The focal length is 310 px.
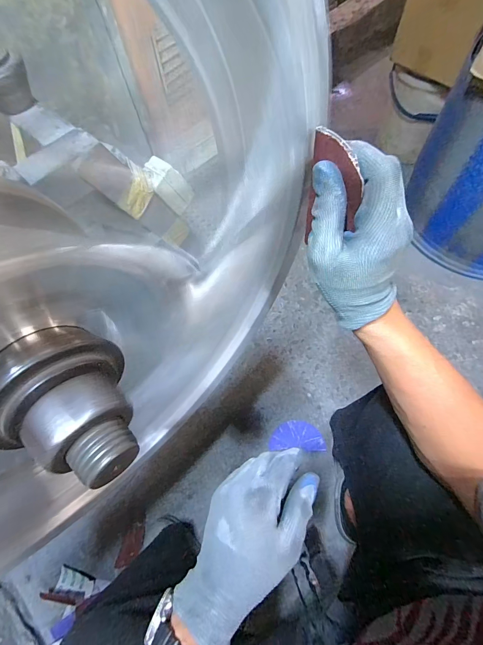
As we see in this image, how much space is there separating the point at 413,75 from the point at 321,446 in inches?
44.76

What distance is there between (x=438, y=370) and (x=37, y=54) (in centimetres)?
108.1

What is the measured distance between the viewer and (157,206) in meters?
0.519

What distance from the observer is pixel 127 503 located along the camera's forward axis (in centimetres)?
76.3

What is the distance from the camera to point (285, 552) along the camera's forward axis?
278 millimetres

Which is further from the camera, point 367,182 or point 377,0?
point 377,0

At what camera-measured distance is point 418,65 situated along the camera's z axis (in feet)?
3.054

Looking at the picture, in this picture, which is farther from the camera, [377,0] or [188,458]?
[377,0]

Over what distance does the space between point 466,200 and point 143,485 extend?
1115 mm

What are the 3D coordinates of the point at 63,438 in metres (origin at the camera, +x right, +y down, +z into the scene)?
(-0.099, 0.065, 0.173)

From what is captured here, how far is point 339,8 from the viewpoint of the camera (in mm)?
1491

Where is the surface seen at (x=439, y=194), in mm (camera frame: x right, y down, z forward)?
(565, -365, 883)

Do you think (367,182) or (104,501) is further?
(104,501)

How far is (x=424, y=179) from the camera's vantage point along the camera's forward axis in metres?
0.925

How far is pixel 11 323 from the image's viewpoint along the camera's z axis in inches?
8.16

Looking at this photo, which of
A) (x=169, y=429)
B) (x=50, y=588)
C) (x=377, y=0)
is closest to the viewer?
(x=169, y=429)

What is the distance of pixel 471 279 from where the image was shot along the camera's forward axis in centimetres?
96.0

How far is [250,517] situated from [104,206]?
42.9 centimetres

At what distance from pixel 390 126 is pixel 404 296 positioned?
650mm

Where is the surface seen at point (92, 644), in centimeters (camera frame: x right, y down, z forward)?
(-15.5, 33.4, 32.2)

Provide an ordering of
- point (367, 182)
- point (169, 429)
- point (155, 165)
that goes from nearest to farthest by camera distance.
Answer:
point (367, 182) < point (169, 429) < point (155, 165)

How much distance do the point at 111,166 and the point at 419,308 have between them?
2.955ft

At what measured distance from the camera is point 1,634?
60.1 cm
